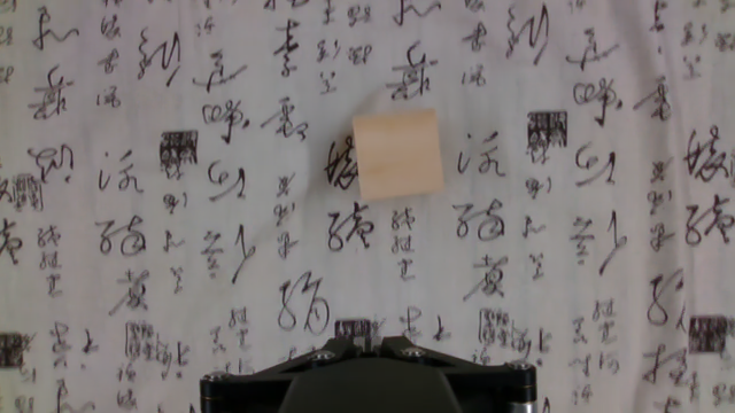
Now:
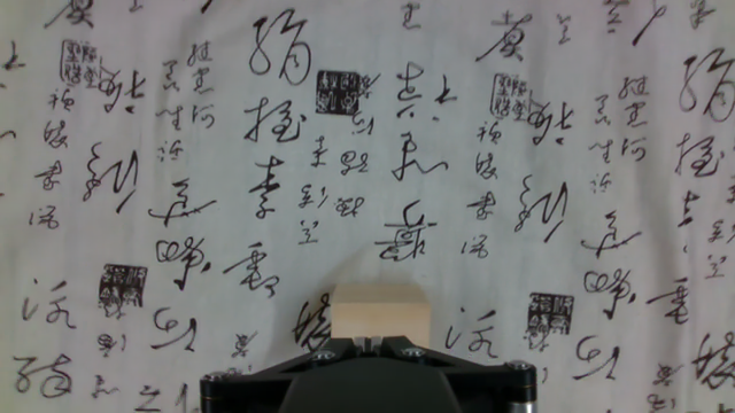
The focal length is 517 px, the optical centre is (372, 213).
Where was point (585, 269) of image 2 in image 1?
[574, 83]
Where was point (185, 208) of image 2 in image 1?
[222, 76]
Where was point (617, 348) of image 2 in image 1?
[612, 151]
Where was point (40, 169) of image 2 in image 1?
[100, 59]
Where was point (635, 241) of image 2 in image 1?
[616, 52]
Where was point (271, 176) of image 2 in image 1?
[291, 39]
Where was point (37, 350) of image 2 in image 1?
[113, 213]
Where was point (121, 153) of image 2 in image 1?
[164, 37]
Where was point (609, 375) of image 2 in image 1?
[608, 176]
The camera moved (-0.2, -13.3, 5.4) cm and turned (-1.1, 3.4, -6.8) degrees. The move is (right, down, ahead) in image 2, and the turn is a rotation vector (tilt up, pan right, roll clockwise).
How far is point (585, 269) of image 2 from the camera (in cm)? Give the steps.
In image 1: (574, 83)
Lens distortion: small
Corrected for the turn = (574, 83) rotated by (1.1, -3.4, 6.8) degrees = (554, 98)
Parallax in y = 98 - 269 = -171 px
Pixels from centre = 98 - 213 = -115 px
Depth = (focal length * move down - pixels from centre * move ahead) / parallax = (517 * (-13.3) - (-115) * 5.4) / (-171) = (-6876.1 - (-621)) / (-171) = -6255.1 / (-171) = 36.6 cm
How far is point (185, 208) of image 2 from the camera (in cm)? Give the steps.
In image 1: (222, 76)
Lens distortion: small
Corrected for the turn = (222, 76) rotated by (1.1, -3.4, 6.8) degrees = (206, 44)
Parallax in y = 44 - 208 = -164 px
Pixels from centre = 44 - 213 = -169 px
Depth = (focal length * move down - pixels from centre * move ahead) / parallax = (517 * (-13.3) - (-169) * 5.4) / (-164) = (-6876.1 - (-912.6)) / (-164) = -5963.5 / (-164) = 36.4 cm
